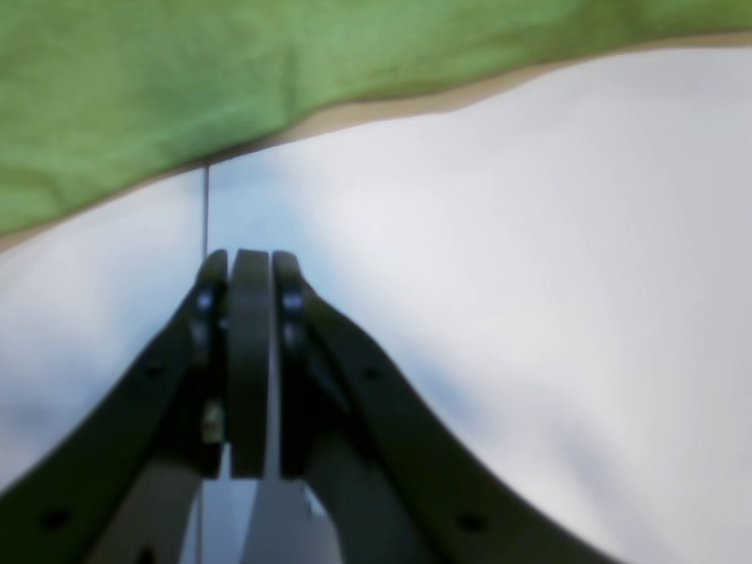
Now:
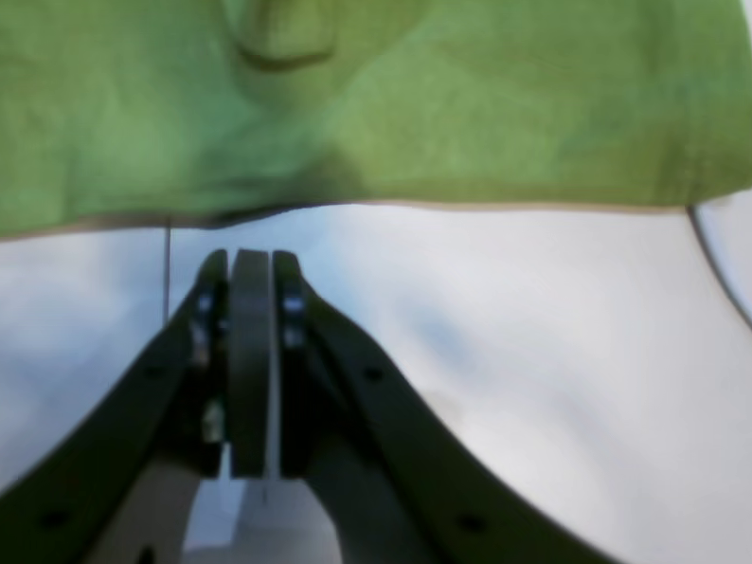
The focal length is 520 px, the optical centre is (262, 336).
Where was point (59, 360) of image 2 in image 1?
[63, 392]
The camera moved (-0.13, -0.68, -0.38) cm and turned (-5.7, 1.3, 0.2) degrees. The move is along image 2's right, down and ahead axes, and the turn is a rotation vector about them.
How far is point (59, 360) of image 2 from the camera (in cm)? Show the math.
In image 1: (63, 392)
Lens distortion: small
With the camera's turn undone = (63, 392) rotated by (5.7, -1.3, -0.2) degrees = (51, 341)
Disparity in y = 341 - 360 = -19 px
Pixels from centre = 341 - 336 = 5 px
Depth = (focal length × move down - pixels from centre × move ahead) / disparity = (520 × (-0.68) - 5 × (-0.38)) / (-19) = (-353.6 - (-1.9)) / (-19) = -351.7 / (-19) = 18.5 cm
